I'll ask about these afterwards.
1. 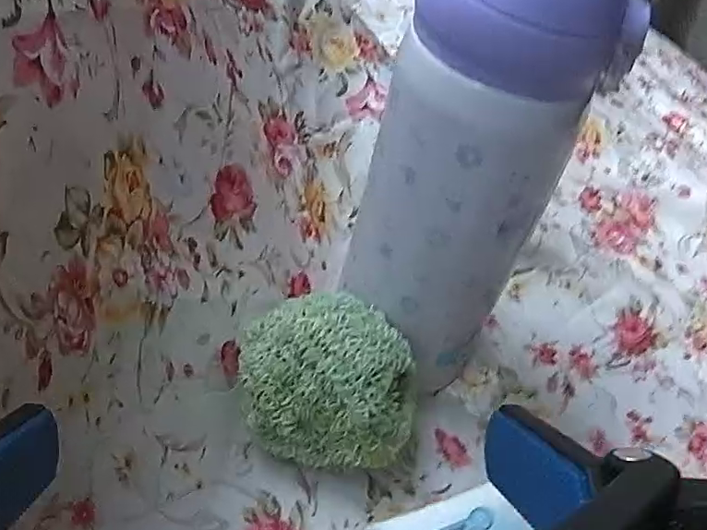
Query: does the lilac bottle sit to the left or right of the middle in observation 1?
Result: Right
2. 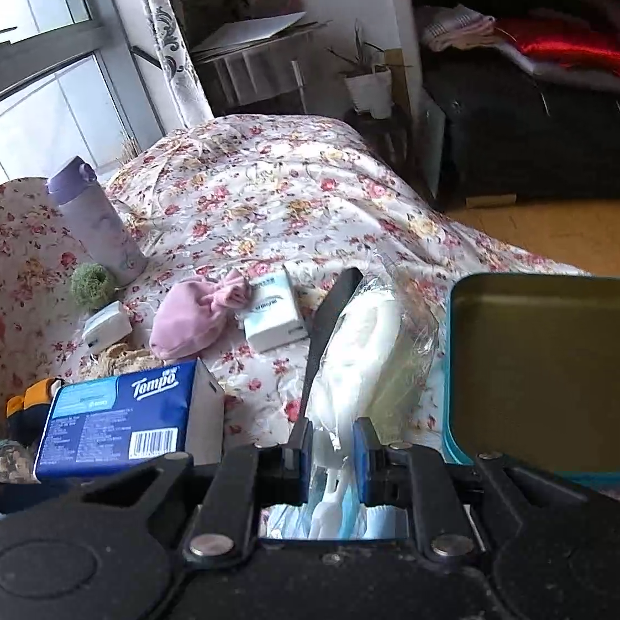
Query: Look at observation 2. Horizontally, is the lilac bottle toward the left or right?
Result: Left
